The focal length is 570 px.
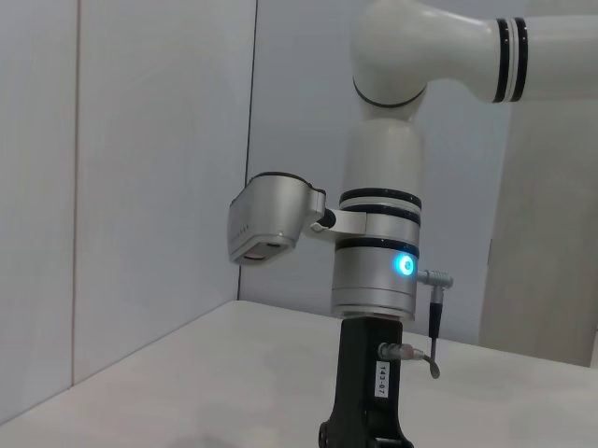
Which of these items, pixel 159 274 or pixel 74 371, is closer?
pixel 74 371

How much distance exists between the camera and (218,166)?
0.81 metres

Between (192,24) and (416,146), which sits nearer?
(416,146)

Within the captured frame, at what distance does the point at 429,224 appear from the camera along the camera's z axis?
82.8 cm

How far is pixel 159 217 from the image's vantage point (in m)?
0.70

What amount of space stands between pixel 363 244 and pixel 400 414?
0.31 meters

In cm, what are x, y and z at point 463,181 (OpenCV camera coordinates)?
(24.1, -6.4, 80.7)

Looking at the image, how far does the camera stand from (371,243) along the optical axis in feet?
1.19

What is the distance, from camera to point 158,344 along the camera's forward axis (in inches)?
28.52

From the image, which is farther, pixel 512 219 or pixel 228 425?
pixel 512 219

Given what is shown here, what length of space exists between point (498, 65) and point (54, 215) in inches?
15.90

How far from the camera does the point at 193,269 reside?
796 mm

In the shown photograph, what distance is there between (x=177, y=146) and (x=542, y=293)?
1146 millimetres

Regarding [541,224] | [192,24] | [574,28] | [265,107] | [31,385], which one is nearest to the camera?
[574,28]

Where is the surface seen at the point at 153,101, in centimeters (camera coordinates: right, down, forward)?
(-15.8, -14.2, 64.8)

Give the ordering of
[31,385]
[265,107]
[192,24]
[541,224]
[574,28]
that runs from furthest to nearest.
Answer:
[541,224] > [265,107] > [192,24] > [31,385] > [574,28]

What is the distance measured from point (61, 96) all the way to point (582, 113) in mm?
1332

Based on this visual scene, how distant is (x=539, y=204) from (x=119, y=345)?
118.1cm

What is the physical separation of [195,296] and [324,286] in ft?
0.67

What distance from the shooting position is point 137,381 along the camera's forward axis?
0.62m

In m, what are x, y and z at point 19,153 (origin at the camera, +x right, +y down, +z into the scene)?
(-0.232, -0.062, 0.487)

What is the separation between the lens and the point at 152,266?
2.300 ft

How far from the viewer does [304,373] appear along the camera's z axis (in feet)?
2.23
